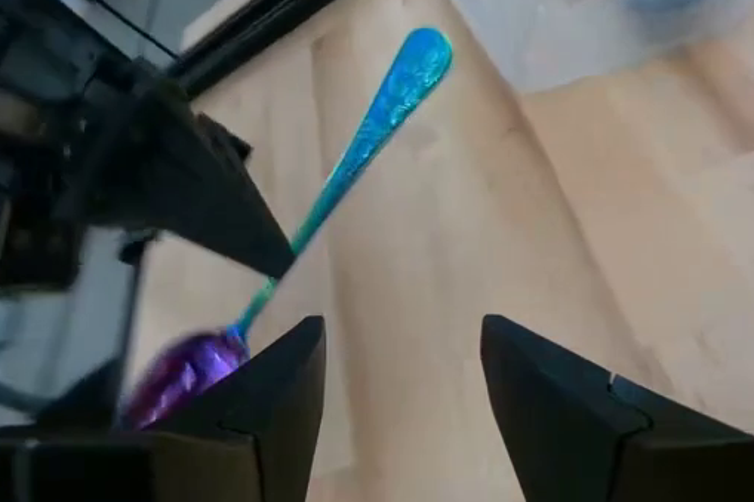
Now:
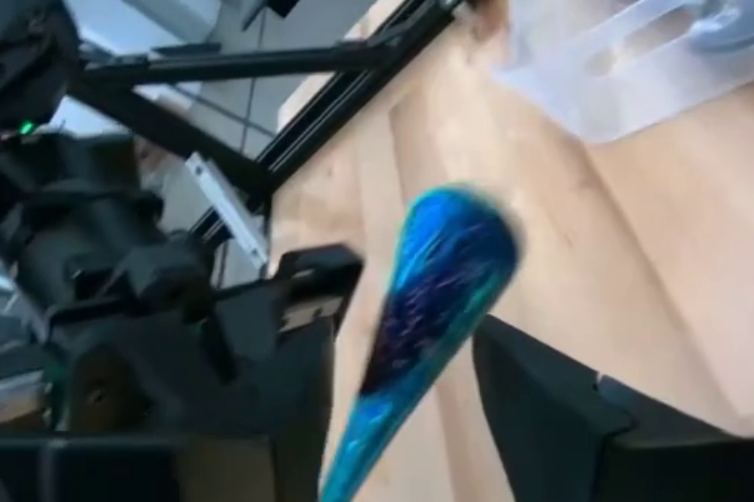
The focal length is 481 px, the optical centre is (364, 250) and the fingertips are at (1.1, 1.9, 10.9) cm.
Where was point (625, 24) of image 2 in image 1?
out of view
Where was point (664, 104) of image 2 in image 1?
[595, 57]
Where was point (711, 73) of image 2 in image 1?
[641, 32]
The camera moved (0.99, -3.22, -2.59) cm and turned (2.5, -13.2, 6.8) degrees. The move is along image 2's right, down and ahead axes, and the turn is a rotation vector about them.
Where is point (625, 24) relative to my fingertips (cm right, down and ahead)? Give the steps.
In image 1: out of view, so can't triangulate
Depth by eye ~ 20.7 cm
Right of the camera ~ 11.4 cm
Down from the camera ~ -9.8 cm
From the fingertips = (right, down, depth) - fingertips = (11.4, -9.8, 20.7) - (1.1, 1.9, 10.9) = (10.3, -11.7, 9.8) cm
Would the fingertips close on that exact spot? no
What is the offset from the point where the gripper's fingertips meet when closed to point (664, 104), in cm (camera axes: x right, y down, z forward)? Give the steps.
In image 1: (595, 57)
Lens distortion: small
With the camera's turn undone = (595, 57) rotated by (-2.5, 13.2, -6.8) degrees = (716, 18)
Shift in y = 18 - 104 = -86 px
Pixels from centre = 18 - 250 = -232 px
Depth = (focal length * move down - pixels from centre * move ahead) / shift = (481 * (-3.22) - (-232) * (-2.59)) / (-86) = (-1548.82 - 600.88) / (-86) = -2149.7 / (-86) = 25.0 cm
Right of the camera ~ 15.8 cm
Down from the camera ~ -7.7 cm
From the fingertips = (right, down, depth) - fingertips = (15.8, -7.7, 25.0) - (1.1, 1.9, 10.9) = (14.7, -9.6, 14.1) cm
Would the fingertips close on that exact spot? no
